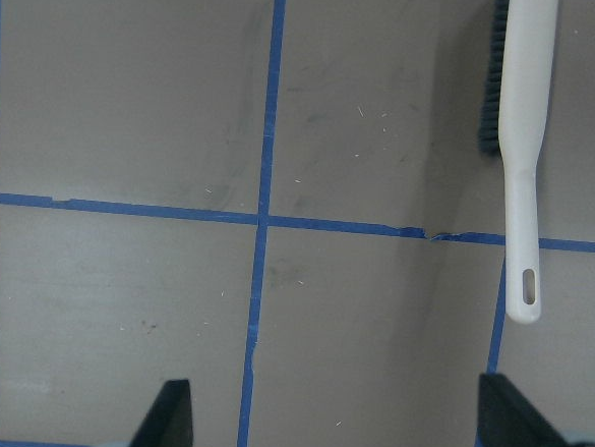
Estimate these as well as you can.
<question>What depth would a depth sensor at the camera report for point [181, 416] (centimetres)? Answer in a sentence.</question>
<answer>Point [181, 416] sits 13.4 cm from the camera.</answer>
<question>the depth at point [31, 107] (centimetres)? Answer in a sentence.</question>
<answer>From the lens, point [31, 107] is about 40.9 cm away.</answer>
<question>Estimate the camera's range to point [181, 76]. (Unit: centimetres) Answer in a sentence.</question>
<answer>From the lens, point [181, 76] is about 41.2 cm away.</answer>
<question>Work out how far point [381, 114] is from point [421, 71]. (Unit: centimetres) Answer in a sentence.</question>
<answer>The Euclidean distance from point [381, 114] to point [421, 71] measures 5.1 cm.</answer>
